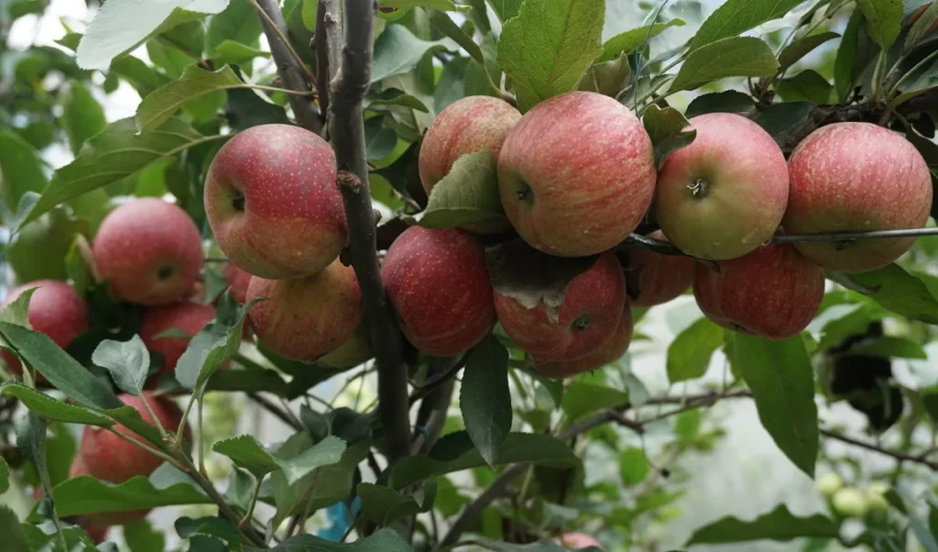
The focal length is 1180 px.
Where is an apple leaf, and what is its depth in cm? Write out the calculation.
Position in the image: (115, 160)
Endpoints: (20, 224), (223, 137)
Span in the image = sqrt((223 - 20)**2 + (224 - 137)**2) = 221 px
Physical span ~ 11.2 cm
Distance = focal length * physical span / span in the image = 1180 * 11.2 / 221 = 59.8 cm
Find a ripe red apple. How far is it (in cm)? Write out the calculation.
Position in the image: (577, 173)
Endpoints: (543, 250), (609, 99)
Span in the image = sqrt((609 - 543)**2 + (250 - 99)**2) = 165 px
Physical span ~ 6.8 cm
Distance = focal length * physical span / span in the image = 1180 * 6.8 / 165 = 48.6 cm
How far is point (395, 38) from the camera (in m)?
0.602
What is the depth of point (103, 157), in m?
0.595
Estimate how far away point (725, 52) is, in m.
0.503
